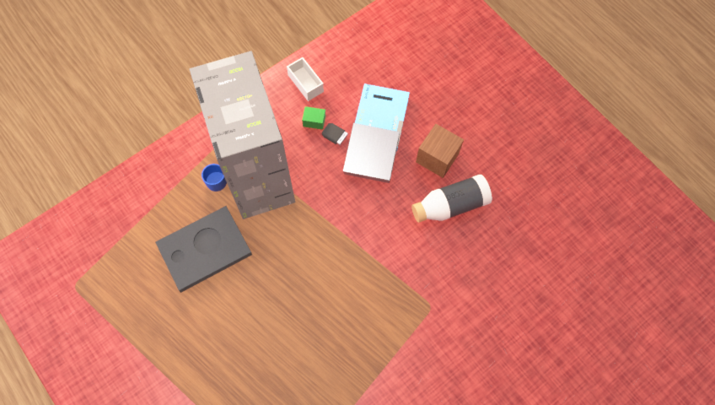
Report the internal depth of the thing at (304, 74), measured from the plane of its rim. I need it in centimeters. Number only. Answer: 2.6
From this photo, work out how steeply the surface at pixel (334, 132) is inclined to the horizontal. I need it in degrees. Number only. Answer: 0
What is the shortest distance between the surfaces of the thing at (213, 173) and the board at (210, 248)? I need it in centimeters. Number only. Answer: 3.3
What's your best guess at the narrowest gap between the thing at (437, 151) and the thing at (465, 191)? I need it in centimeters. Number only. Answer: 2.5
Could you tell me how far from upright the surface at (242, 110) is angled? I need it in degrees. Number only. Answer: 90
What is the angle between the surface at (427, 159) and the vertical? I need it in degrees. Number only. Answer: 0
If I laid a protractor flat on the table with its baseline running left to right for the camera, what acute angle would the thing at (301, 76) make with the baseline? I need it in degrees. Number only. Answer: 55
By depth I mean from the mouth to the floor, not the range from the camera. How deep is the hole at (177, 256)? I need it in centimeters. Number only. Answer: 0.4
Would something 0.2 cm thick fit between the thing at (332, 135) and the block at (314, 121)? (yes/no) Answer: yes
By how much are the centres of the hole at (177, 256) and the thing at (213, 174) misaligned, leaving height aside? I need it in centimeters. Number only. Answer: 14.0
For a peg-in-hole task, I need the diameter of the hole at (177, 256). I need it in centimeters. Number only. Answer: 2.0
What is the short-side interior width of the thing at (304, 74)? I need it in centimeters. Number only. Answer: 2.9
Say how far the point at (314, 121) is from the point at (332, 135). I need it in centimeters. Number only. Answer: 3.8
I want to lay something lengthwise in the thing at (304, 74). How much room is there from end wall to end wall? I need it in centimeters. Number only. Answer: 6.0
